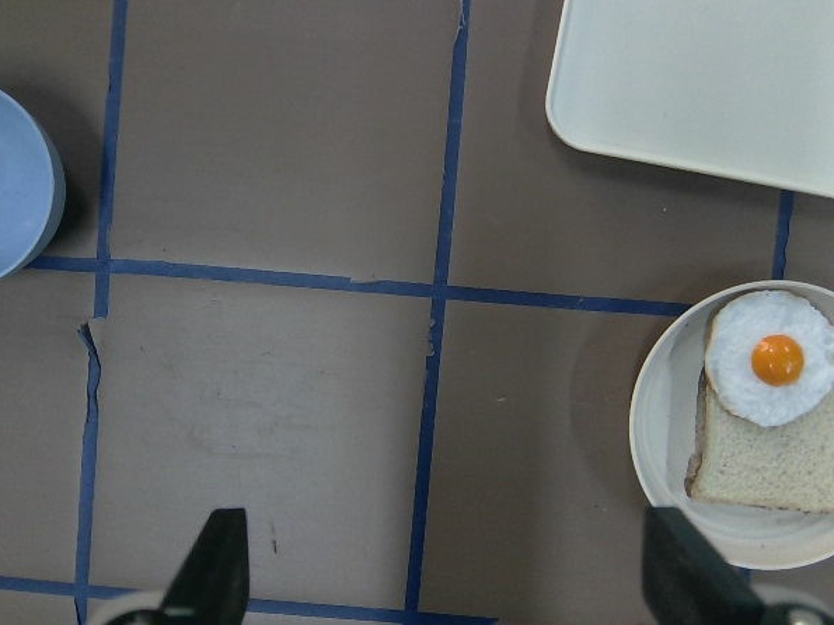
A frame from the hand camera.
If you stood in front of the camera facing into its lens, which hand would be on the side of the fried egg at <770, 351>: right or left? left
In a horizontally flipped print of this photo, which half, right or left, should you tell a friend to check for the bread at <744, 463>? left
